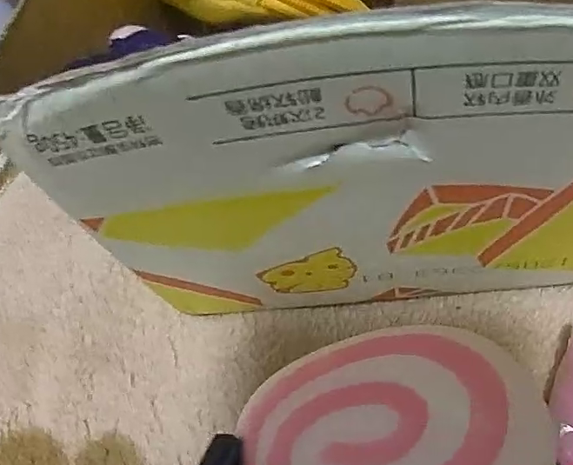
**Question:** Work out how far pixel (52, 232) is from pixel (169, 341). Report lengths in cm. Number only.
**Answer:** 8.3

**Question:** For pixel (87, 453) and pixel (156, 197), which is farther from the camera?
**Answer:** pixel (87, 453)

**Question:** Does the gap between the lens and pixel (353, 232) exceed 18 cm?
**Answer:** No.

